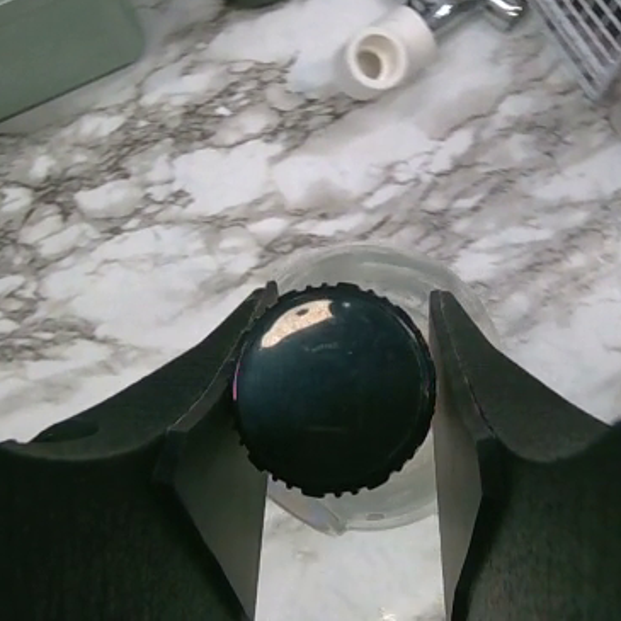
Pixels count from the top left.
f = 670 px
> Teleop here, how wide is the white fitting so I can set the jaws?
3.4 cm
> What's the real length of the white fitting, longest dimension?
5.8 cm
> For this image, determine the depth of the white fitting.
35.5 cm
